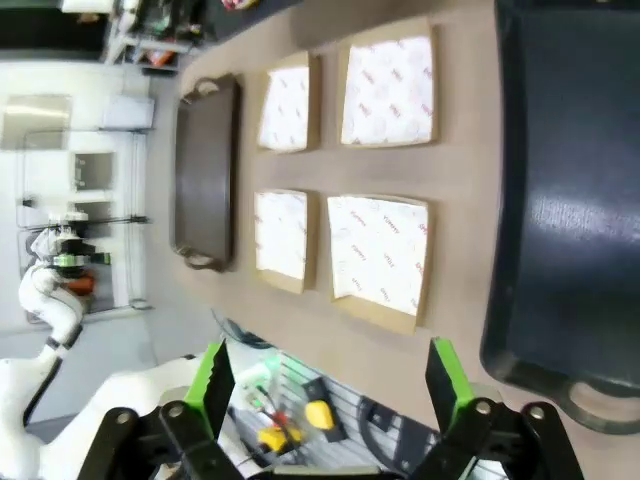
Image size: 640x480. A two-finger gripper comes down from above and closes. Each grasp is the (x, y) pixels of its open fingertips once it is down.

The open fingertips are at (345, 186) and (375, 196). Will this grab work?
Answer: No

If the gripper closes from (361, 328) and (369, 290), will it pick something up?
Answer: Yes

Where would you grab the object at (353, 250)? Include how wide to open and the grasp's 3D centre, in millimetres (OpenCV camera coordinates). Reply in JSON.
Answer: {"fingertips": [[329, 263], [361, 283]], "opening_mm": 60, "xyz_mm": [32, 33, 471]}

